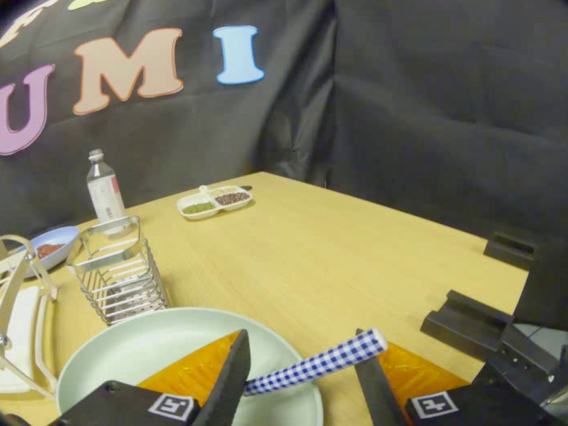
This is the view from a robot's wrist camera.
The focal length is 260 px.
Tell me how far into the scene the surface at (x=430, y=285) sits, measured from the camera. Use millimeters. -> Estimated at 280 millimeters.
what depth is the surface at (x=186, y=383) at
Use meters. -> It's about 0.083 meters away.
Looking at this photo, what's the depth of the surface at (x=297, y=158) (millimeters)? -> The surface at (x=297, y=158) sits about 1055 millimeters away.
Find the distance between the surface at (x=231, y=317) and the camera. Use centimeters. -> Depth: 21.2 centimeters.
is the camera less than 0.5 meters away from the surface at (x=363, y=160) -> no
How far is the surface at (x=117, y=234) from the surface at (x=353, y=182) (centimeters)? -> About 93.0 centimeters apart.
